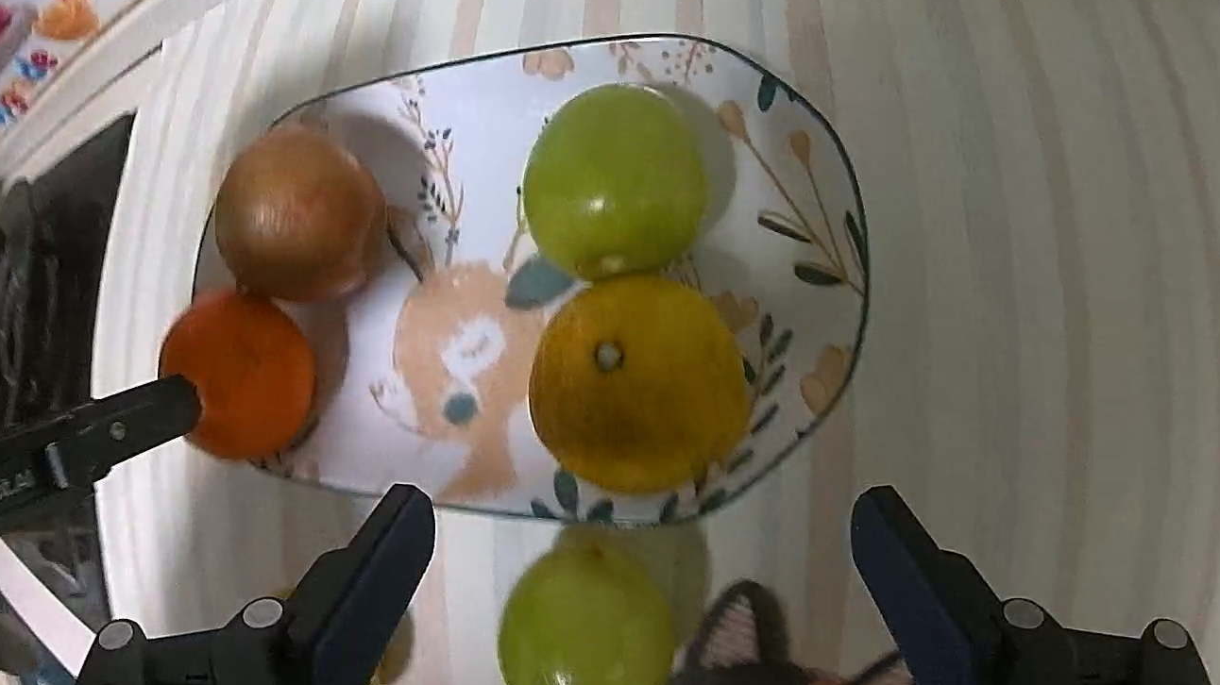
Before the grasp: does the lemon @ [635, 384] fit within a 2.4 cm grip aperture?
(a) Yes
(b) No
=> (b) No
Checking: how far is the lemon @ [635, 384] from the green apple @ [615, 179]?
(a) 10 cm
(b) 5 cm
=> (b) 5 cm
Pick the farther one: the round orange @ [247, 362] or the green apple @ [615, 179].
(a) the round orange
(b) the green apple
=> (a) the round orange
